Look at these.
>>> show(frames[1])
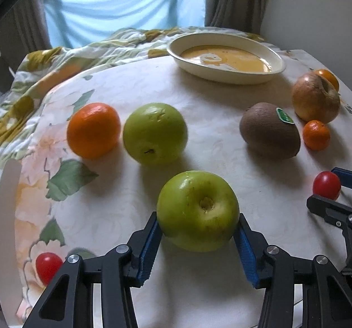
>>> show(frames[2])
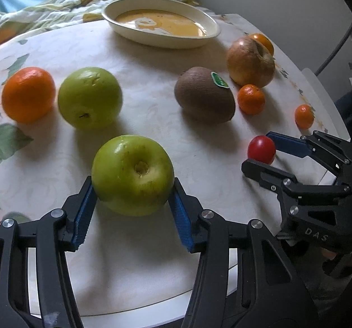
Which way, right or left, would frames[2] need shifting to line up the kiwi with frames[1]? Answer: Right.
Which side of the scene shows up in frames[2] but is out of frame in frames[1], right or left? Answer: Right.
